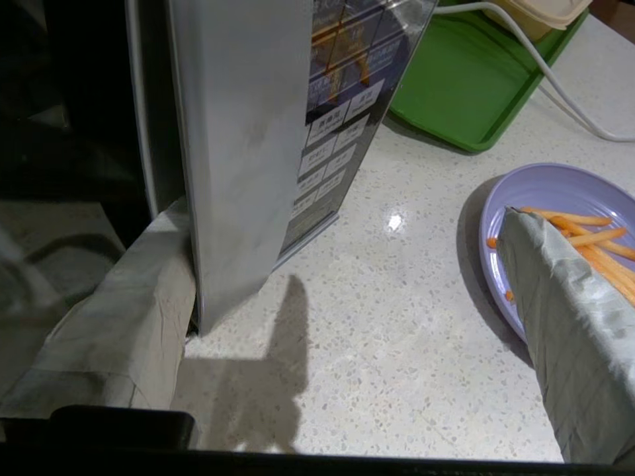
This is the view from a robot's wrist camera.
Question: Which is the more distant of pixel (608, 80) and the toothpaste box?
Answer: I can't tell, because I don't see any toothpaste box.

Question: Of the button panel and pixel (617, 426), which is a longer way from the camera?
Answer: The button panel, I'd say.

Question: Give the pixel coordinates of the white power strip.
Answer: I don't see any white power strip in this image.

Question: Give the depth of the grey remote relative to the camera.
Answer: I can't answer that: there isn't a grey remote in the photo.

